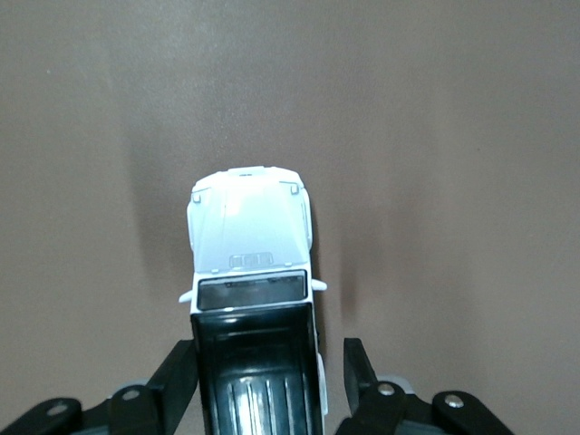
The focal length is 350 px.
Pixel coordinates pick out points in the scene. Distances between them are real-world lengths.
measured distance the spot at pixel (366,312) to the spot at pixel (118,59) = 16.9 cm.
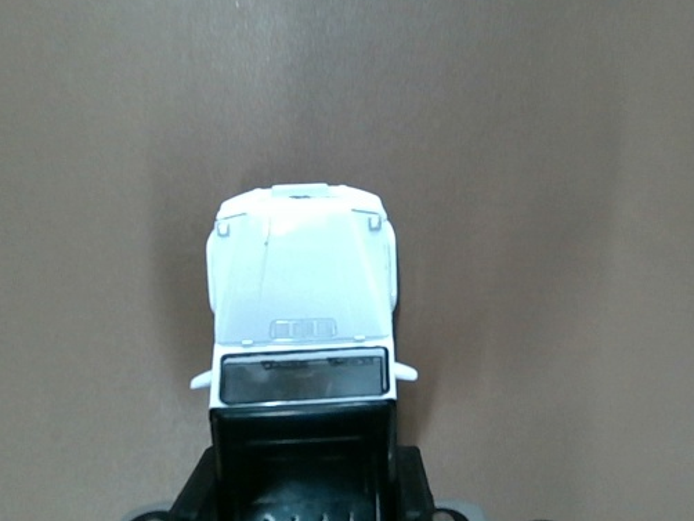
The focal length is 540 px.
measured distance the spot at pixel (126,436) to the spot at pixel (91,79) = 11.0 cm.
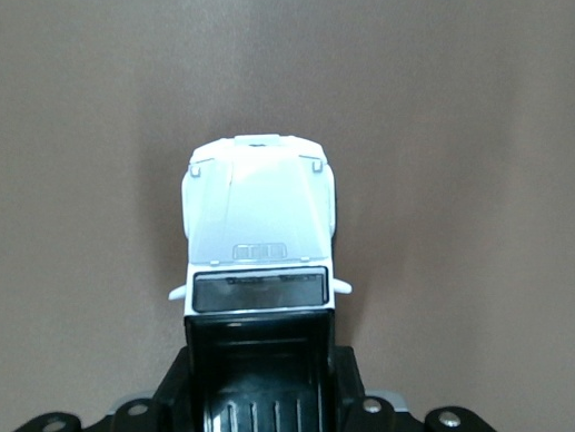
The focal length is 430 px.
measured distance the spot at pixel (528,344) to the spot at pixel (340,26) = 15.0 cm.
